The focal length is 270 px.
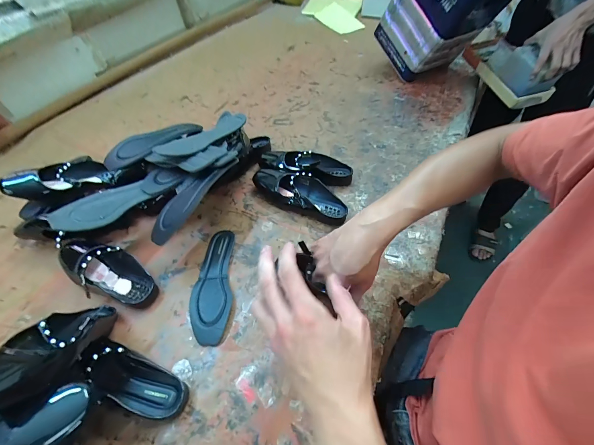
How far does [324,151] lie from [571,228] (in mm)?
564

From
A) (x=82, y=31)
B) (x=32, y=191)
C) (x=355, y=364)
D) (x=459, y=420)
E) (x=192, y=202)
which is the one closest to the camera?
(x=355, y=364)

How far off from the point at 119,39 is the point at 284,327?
1.362m

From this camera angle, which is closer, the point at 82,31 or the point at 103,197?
the point at 103,197

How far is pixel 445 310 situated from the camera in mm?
1274

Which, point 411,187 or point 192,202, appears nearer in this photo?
point 411,187

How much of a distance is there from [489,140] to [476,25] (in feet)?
2.367

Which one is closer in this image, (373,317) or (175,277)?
(373,317)

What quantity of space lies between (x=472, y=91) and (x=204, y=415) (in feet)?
3.604

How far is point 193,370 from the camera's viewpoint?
1.404ft

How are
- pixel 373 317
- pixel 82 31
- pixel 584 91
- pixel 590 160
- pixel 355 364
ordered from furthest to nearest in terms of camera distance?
1. pixel 82 31
2. pixel 584 91
3. pixel 373 317
4. pixel 590 160
5. pixel 355 364

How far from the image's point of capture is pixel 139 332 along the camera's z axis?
1.530 ft

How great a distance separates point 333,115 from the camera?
824 mm

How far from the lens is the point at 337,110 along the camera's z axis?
0.837 metres

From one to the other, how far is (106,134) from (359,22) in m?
1.180

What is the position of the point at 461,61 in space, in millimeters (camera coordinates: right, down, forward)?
(612, -597, 1017)

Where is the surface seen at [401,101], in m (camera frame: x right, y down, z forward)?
(0.335, -0.390, 0.880)

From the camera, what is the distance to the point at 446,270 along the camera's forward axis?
4.387ft

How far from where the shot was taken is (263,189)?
0.621 m

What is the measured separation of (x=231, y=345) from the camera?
0.449 meters

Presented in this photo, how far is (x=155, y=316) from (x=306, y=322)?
1.218 ft

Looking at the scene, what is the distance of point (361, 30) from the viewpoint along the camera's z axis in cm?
129.2

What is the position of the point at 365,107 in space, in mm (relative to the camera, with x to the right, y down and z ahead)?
(213, -362, 859)
